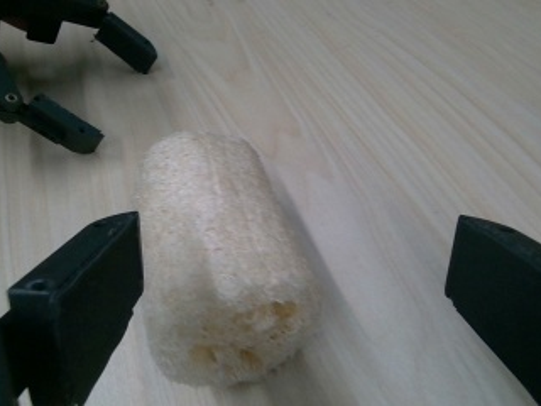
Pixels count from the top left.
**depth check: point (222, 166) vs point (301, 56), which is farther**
Seen from the camera, of point (222, 166) and point (301, 56) the further one is point (301, 56).

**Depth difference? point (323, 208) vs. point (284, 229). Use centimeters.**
The camera's distance to point (323, 208) is greater than its distance to point (284, 229) by 6.3cm.

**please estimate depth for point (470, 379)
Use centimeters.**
The photo places point (470, 379) at a depth of 14.8cm.

